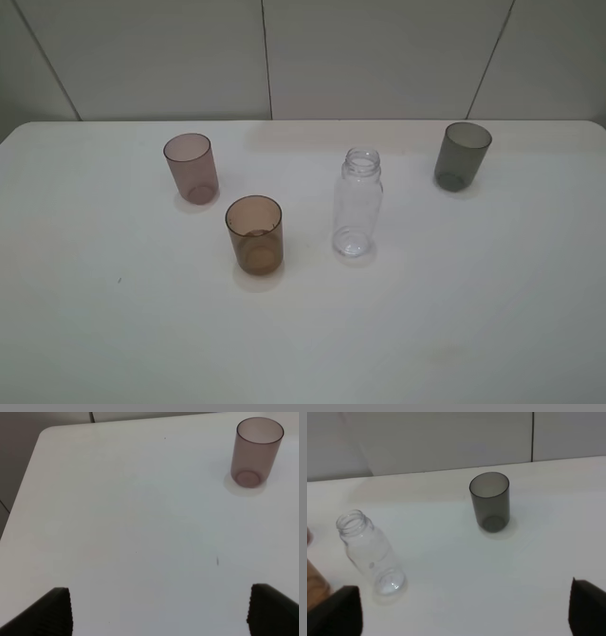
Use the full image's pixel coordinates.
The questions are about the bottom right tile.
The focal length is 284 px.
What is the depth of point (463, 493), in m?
0.665
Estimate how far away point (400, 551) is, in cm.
57.4
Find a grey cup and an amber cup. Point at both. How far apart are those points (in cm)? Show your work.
Grey cup: at (490, 501), depth ≈ 48.5 cm
Amber cup: at (314, 591), depth ≈ 47.6 cm
Offset across the image ≈ 32.9 cm
Depth offset = 48.5 − 47.6 = 0.9 cm
Straight-line distance = √(offset across the image² + depth offset²) = √(32.9² + 0.9²) = 32.9 cm
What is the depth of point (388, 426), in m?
0.672
